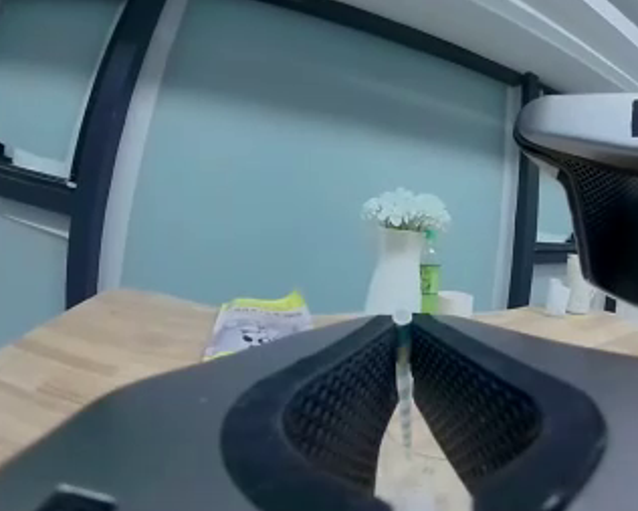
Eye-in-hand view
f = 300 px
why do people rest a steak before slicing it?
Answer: resting helps the meat hold on to its juices when you cut it.
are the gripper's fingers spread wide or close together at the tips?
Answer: close together at the tips
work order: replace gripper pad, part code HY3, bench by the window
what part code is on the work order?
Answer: HY3
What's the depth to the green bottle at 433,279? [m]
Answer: 0.535
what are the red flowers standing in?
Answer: they're white, in a white vase
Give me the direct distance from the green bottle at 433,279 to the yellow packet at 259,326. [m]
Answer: 0.316
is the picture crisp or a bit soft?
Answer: a bit soft and blurry
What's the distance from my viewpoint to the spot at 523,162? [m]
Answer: 1.129
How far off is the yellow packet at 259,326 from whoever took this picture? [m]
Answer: 0.566
